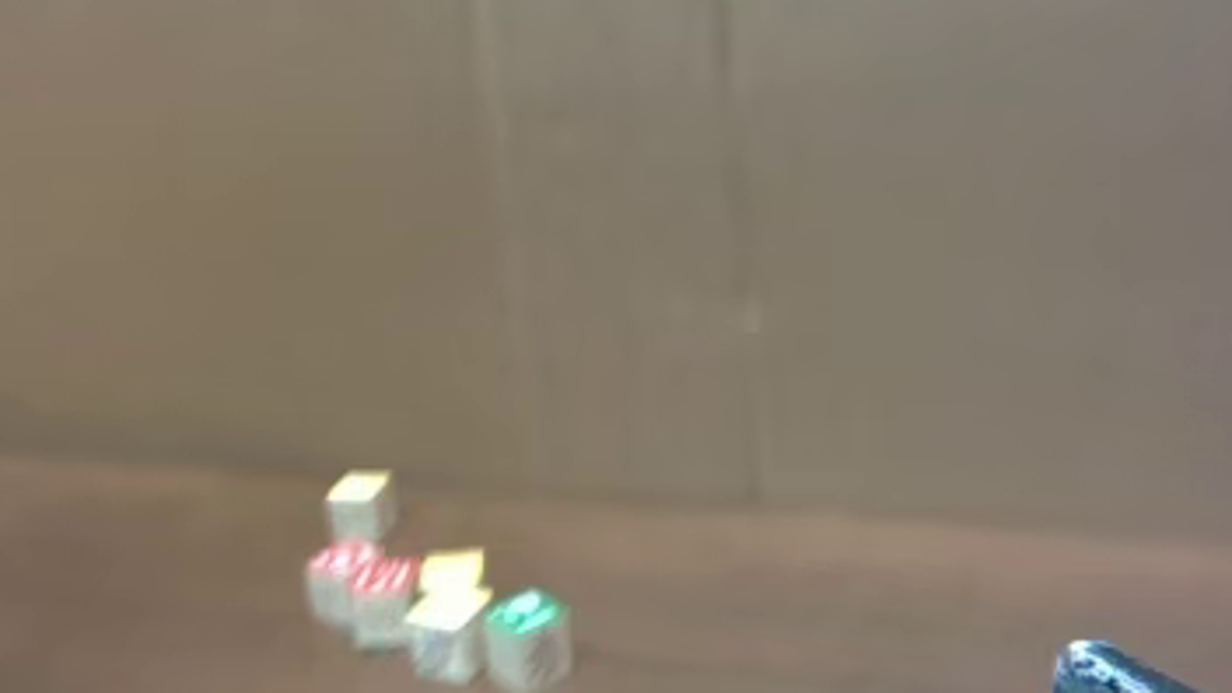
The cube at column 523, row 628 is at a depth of 50 centimetres.
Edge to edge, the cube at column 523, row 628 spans 4 centimetres.
